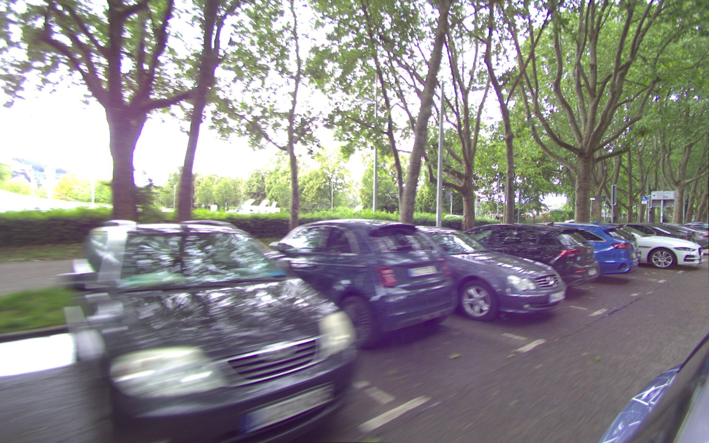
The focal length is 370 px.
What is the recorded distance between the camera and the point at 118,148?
458 inches

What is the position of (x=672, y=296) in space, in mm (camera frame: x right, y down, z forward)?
(6421, 1516, 7289)

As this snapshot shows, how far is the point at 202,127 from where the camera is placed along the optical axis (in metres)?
6.62

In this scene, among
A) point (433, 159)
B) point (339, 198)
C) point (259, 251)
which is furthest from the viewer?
point (339, 198)

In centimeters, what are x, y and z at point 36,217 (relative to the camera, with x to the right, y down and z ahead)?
(-999, 2, 1168)

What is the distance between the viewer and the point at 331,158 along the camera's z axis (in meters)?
72.6

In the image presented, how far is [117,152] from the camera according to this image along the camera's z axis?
459 inches

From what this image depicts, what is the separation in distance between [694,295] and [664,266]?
5389 mm

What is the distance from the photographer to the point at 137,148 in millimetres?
12715

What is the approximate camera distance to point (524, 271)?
5457mm

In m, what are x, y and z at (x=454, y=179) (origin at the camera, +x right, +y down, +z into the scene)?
(7.70, -2.67, 26.88)

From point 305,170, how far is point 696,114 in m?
61.8

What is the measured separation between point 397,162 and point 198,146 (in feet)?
47.6

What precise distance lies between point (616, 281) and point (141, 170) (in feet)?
46.5

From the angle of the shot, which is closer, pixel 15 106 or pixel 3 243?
pixel 3 243

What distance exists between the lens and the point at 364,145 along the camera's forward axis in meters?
29.3

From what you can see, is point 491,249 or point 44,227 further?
point 44,227

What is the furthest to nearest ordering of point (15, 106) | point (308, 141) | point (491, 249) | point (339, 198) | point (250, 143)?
point (339, 198) → point (308, 141) → point (250, 143) → point (15, 106) → point (491, 249)

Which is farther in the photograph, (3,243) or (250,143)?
(250,143)

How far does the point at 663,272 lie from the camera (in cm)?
1033

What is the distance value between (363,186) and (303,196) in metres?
22.7

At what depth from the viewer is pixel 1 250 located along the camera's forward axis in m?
10.6

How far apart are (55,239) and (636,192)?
2540 inches
